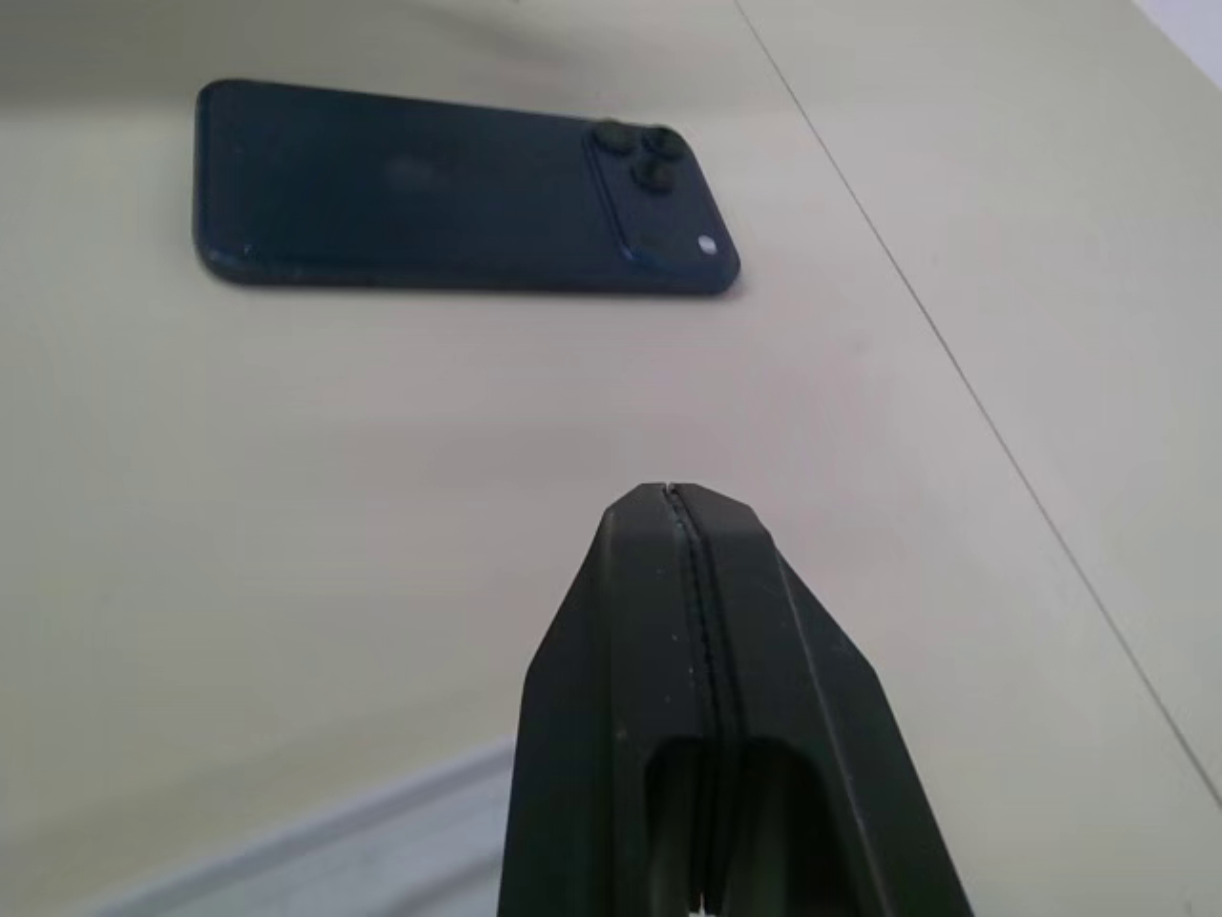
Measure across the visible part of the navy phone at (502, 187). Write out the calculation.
Real size ~ 15.7 cm
Opposite edges: (195, 181), (708, 192)
Apparent size = sqrt((708 - 195)**2 + (192 - 181)**2) = 513 px
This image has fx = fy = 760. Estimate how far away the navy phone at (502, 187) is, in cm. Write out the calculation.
Distance from the camera = focal length * real size / apparent size = 760 * 15.7 / 513 = 23.3 cm
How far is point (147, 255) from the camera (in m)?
0.187
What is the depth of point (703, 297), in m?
0.245
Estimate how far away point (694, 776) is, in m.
0.058
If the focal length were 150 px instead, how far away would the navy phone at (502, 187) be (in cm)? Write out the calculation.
Distance from the camera = focal length * real size / apparent size = 150 * 15.7 / 513 = 4.6 cm
